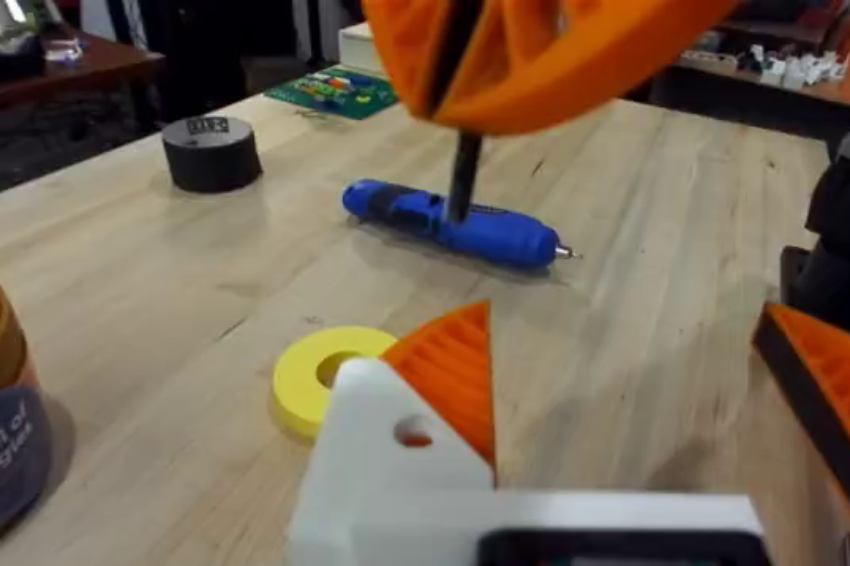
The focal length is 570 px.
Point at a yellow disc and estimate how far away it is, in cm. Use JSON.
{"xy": [313, 356], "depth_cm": 37.6}
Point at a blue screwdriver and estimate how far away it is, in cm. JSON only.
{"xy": [500, 236], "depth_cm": 48.7}
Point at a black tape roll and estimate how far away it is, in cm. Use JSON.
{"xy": [212, 155], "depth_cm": 55.1}
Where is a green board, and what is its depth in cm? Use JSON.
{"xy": [356, 101], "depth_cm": 80.3}
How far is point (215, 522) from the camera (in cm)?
29.5
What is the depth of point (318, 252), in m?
0.502
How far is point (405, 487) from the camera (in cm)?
12.3
